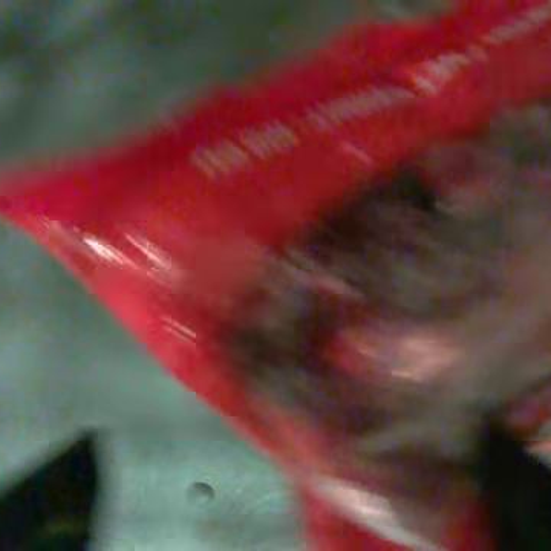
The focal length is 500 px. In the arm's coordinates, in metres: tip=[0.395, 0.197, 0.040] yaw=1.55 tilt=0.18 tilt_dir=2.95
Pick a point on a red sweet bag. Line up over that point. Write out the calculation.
Red sweet bag: pixel (397, 247)
Spot straight below the gripper: (289, 404)
Offset right in the image ≈ 0.023 m
Offset up in the image ≈ 0.036 m
Image right, in the arm's axes = (cos(yaw), sin(yaw)) = (cos(1.55), sin(1.55)) = (0.021, 1.000)
Image up, in the arm's axes = (-sin(yaw), cos(yaw)) = (-1.000, 0.021)
Move = offset right * image right + offset up * image up = 0.023 * (0.021, 1.000) + 0.036 * (-1.000, 0.021) = (-0.036, 0.024) m
Goal = tip + move = (0.395, 0.197) + (-0.036, 0.024) = (0.359, 0.221) m
Distance to move = sqrt((-0.036)^2 + 0.024^2) = 0.043 m
Already lined up (within 0.02 m)? 0.043 >= 0.02, so no
